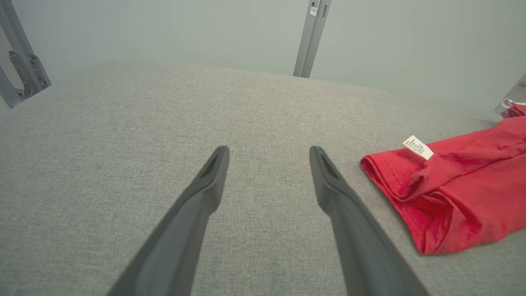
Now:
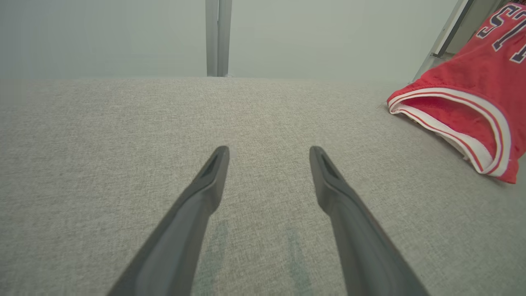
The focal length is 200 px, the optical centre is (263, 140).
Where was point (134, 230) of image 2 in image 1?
[287, 140]
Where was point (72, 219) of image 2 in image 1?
[259, 130]
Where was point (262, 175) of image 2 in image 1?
[350, 134]
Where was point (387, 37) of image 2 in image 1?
[473, 60]
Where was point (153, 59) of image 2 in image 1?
[256, 60]
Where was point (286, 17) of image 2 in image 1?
[371, 34]
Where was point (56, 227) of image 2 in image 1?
[253, 131]
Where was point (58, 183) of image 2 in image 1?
[247, 116]
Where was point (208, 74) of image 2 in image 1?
[293, 74]
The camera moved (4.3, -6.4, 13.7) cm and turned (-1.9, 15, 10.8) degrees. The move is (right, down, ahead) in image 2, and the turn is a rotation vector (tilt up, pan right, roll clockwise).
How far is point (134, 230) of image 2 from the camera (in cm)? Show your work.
Match in image 1: (287, 140)
Lens distortion: small
Corrected for the turn = (287, 140) rotated by (1.9, -15, -10.8) degrees = (234, 134)
Disparity in x = 234 - 134 = 100 px
Pixels from centre = 234 - 263 = -29 px
Depth = (focal length * move right - pixels from centre * move ahead) / disparity = (200 * 4.3 - (-29) * 13.7) / 100 = (860 - (-397.3)) / 100 = 1257.3 / 100 = 12.6 cm
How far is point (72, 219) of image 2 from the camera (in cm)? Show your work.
Match in image 1: (259, 130)
Lens distortion: too large to triangulate
Depth by eye ~ 11.9 cm
